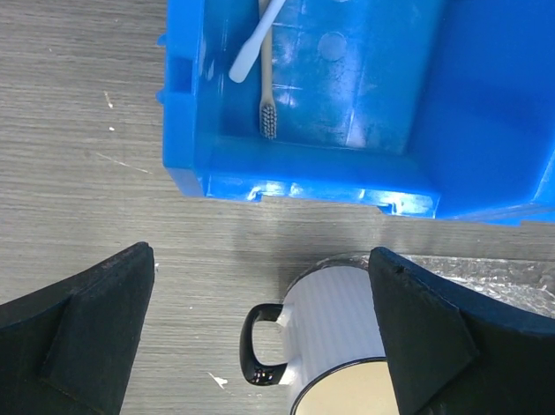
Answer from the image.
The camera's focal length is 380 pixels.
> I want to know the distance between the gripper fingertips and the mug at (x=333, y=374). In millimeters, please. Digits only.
92
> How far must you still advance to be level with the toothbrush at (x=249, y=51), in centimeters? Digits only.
11.4
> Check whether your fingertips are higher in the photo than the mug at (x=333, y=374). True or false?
True.
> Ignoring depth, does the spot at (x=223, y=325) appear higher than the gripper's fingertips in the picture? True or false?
False.
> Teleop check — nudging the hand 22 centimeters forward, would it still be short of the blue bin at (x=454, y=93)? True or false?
False.
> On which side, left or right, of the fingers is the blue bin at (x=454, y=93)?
right
